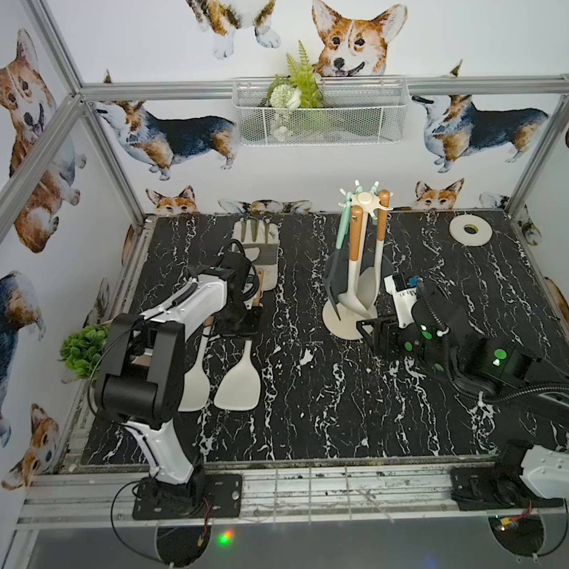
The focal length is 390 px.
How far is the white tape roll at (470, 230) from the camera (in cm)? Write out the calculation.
True size: about 12.5 cm
Edge pixels: (449, 230), (491, 230)
Size in the image = 491 - 449 = 42 px
Depth = focal length * true size / size in the image = 390 * 12.5 / 42 = 116.1 cm
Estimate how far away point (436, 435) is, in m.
0.827
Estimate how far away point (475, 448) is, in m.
0.808
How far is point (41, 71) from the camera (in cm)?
83.1
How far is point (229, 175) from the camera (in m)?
1.153
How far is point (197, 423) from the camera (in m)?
0.843
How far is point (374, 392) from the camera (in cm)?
88.3
